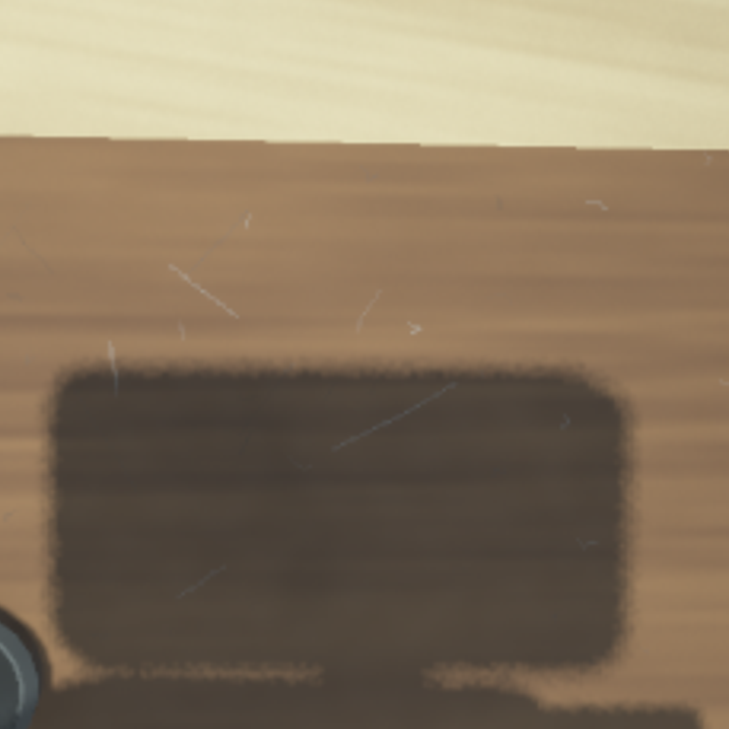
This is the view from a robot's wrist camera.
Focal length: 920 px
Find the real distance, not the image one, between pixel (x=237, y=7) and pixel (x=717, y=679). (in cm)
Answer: Close to 10.9 cm.
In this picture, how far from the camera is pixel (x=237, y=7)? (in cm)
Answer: 11.8 cm from the camera.
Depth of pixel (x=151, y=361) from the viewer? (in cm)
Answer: 11.5 cm.
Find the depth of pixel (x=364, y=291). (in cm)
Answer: Around 12.1 cm.
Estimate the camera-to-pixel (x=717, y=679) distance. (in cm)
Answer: 13.1 cm from the camera.
